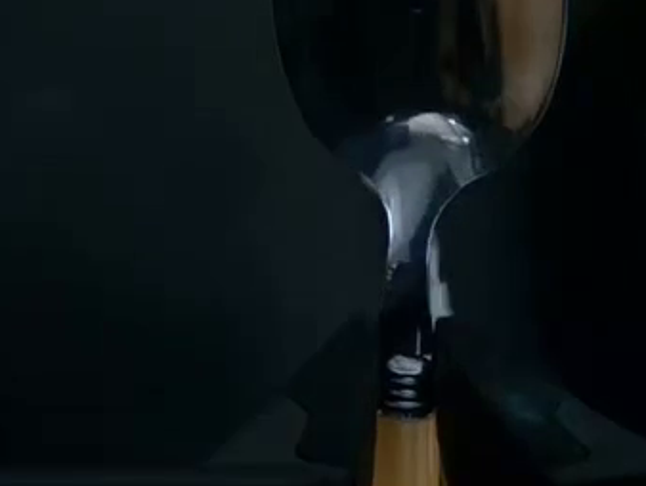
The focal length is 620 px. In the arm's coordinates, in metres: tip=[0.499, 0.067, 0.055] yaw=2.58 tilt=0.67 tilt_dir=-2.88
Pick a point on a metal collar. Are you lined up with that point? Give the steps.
Metal collar: at (404, 385)
Where the gripper would land if lowered straight down: (293, 342)
Gap right in the picture ≈ -0.008 m (measured parallel to the ground, though from here the point appears right of the landing spot)
Gap up in the picture ≈ -0.005 m
Picture right, in the arm's axes = (cos(yaw), sin(yaw)) = (cos(2.58), sin(2.58)) = (-0.846, 0.533)
Picture up, in the arm's axes = (-sin(yaw), cos(yaw)) = (-0.533, -0.846)
Move = gap right × picture right + gap up × picture up = -0.008 × (-0.846, 0.533) + (-0.005) × (-0.533, -0.846) = (0.009, 0.000) m
Target = tip + move = (0.499, 0.067) + (0.009, 0.000) = (0.508, 0.067) m
Length of the move = √(0.009² + 0.000²) = 0.009 m
Lined up (within 0.02 m)? 0.009 < 0.02, so yes
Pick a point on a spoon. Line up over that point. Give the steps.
Spoon: at (421, 8)
Where the gripper would land if lowered straight down: (293, 342)
Gap right in the picture ≈ -0.007 m (measured parallel to the ground, though from here the point appears right of the landing spot)
Gap up in the picture ≈ 0.055 m
Picture right, in the arm's axes = (cos(yaw), sin(yaw)) = (cos(2.58), sin(2.58)) = (-0.846, 0.533)
Picture up, in the arm's axes = (-sin(yaw), cos(yaw)) = (-0.533, -0.846)
Move = gap right × picture right + gap up × picture up = -0.007 × (-0.846, 0.533) + 0.055 × (-0.533, -0.846) = (-0.023, -0.050) m
Target = tip + move = (0.499, 0.067) + (-0.023, -0.050) = (0.476, 0.017) m
Length of the move = √((-0.023)² + (-0.050)²) = 0.055 m
Lined up before the move (within 0.02 m)? 0.055 ≥ 0.02, so no
